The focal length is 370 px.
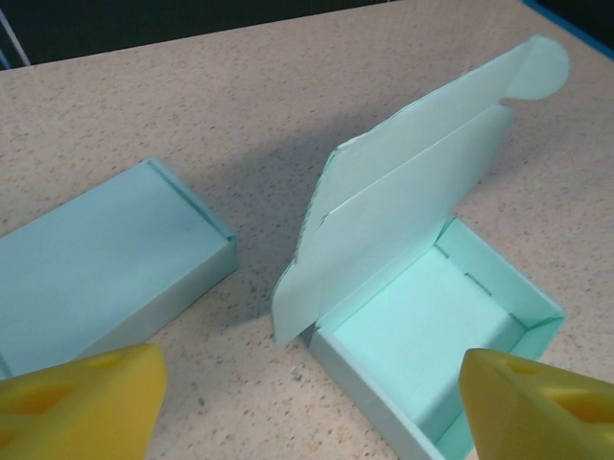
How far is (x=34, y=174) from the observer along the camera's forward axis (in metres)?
0.323

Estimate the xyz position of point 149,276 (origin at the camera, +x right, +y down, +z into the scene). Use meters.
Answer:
(-0.101, 0.030, 0.239)

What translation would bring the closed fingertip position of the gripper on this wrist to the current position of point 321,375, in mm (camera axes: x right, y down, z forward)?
(9, 67, 165)

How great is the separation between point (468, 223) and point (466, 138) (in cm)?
15.3

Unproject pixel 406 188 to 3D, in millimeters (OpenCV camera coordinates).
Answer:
(52, -22, 197)

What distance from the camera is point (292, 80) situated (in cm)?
44.0

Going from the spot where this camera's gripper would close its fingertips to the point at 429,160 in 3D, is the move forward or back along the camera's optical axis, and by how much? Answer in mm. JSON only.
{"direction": "forward", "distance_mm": 103}

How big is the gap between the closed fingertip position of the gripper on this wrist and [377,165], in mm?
93

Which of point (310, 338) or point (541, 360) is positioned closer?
point (310, 338)

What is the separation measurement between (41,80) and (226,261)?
1.013 ft

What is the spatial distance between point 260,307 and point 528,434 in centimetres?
22.8

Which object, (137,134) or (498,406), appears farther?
(137,134)

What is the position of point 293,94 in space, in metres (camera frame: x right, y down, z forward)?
(-0.016, -0.155, 0.426)

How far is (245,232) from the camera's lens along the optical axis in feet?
1.035

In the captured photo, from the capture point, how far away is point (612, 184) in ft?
1.327

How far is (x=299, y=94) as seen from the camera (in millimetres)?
428

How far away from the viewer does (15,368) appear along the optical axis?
20.1cm

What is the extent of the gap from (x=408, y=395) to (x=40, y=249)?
264 mm

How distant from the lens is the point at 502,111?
0.232 m

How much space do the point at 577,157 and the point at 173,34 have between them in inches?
19.68

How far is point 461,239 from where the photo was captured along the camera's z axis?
29.9cm

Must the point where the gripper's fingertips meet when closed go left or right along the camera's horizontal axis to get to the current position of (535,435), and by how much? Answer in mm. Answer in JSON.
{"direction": "right", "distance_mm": 38}

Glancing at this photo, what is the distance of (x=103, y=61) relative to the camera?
0.421 metres

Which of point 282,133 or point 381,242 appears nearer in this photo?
point 381,242

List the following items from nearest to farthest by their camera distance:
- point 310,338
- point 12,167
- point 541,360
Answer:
point 310,338, point 541,360, point 12,167

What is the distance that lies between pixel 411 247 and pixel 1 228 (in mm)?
320

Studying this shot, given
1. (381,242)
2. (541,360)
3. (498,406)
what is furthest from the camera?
(541,360)
